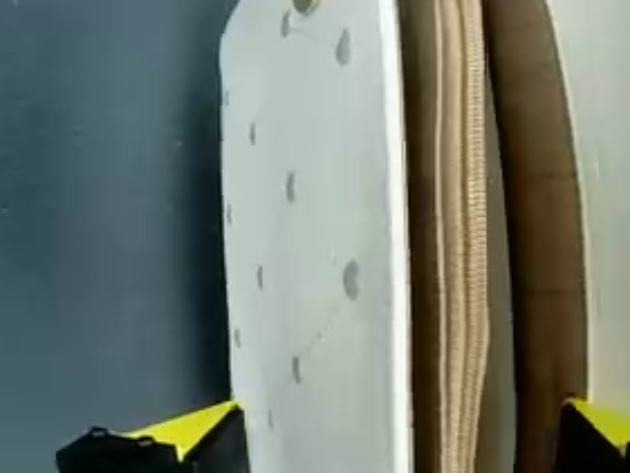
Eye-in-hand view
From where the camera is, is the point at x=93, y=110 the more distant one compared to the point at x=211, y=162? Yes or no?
No.
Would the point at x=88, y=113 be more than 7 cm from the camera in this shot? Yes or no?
Yes.
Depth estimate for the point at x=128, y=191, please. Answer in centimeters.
18.1
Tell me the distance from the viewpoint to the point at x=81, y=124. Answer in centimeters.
16.9
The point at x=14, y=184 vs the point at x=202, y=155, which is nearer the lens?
point at x=14, y=184
